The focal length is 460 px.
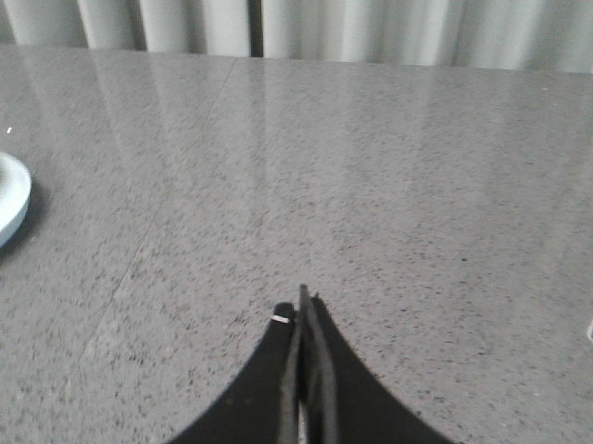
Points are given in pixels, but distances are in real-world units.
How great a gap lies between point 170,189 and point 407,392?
251 millimetres

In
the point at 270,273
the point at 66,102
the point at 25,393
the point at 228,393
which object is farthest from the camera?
the point at 66,102

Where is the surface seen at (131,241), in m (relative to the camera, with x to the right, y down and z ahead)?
(-0.120, 0.023, 0.339)

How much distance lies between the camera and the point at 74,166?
0.42 m

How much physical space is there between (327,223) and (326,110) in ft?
0.71

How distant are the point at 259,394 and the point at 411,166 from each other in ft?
1.28

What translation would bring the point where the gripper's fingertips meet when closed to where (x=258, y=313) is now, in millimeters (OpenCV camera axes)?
(-25, 32, 172)

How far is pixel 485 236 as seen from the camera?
0.36 meters

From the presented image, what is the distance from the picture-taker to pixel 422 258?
335mm

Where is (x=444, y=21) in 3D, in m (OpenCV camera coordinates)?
(0.208, -0.261, 0.633)

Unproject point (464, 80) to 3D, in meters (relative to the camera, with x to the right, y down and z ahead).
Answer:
(0.233, -0.177, 0.624)

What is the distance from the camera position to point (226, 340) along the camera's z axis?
271 millimetres

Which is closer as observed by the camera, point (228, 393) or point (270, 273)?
point (228, 393)

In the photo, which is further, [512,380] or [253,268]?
[253,268]

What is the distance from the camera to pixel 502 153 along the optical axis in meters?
0.47

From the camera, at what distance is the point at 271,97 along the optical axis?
0.56 metres

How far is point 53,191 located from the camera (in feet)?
1.27

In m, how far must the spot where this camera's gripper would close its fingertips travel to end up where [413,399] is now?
0.16

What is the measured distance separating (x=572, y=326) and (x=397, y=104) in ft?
1.10

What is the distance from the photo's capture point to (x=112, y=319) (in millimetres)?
281

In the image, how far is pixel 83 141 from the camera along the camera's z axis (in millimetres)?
457

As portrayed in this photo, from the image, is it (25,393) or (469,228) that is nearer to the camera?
(25,393)

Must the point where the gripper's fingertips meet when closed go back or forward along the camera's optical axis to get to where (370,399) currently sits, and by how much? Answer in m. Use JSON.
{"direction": "back", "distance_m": 0.045}

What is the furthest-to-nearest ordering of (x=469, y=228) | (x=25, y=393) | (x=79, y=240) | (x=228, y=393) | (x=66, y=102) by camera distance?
(x=66, y=102), (x=469, y=228), (x=79, y=240), (x=25, y=393), (x=228, y=393)

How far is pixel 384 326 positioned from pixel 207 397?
0.11m

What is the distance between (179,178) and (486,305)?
10.61 inches

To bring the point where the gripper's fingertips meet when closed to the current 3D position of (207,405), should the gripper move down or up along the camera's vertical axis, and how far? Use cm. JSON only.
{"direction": "down", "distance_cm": 6.9}
